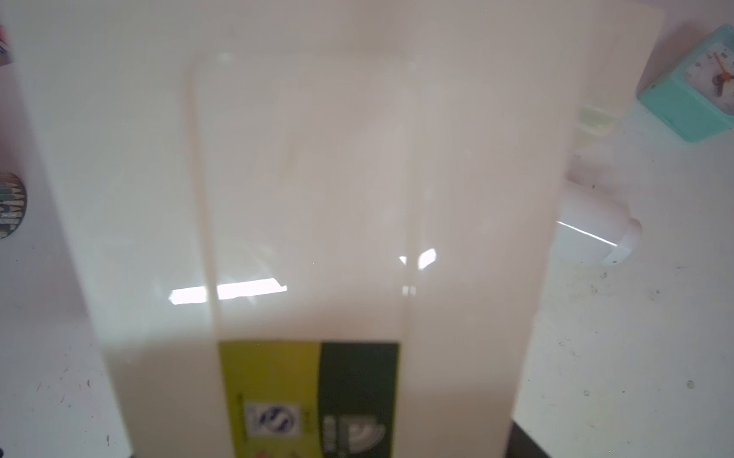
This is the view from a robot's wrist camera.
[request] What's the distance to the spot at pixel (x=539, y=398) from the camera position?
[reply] 272 mm
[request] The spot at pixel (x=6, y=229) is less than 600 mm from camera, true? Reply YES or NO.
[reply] YES
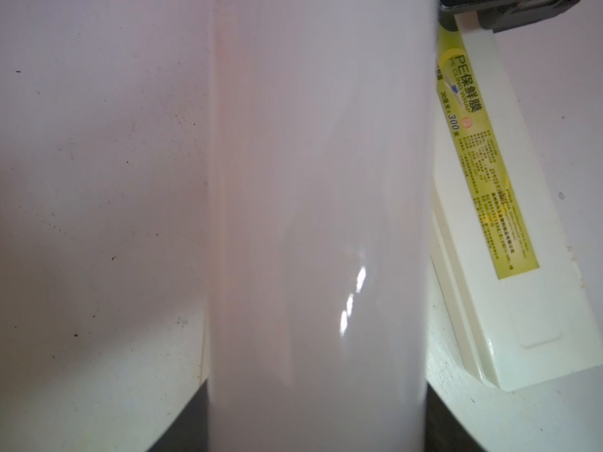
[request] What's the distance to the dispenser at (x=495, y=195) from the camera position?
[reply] 165 mm
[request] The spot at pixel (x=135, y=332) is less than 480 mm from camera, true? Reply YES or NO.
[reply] YES
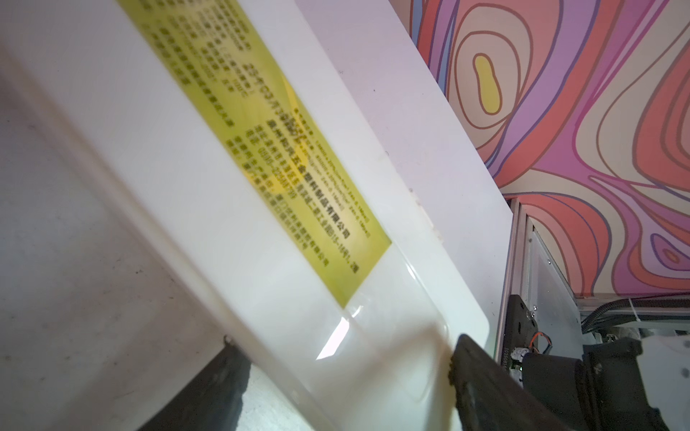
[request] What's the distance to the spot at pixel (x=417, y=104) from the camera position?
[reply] 326 mm
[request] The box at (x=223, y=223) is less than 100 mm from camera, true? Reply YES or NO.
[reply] YES
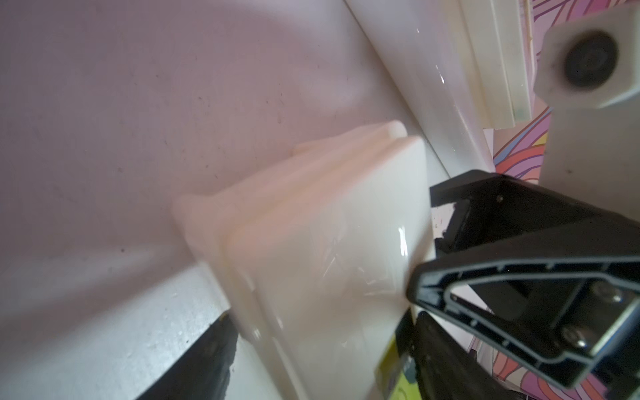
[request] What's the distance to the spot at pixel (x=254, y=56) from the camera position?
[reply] 120 mm
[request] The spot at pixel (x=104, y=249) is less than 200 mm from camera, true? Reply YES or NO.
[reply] YES
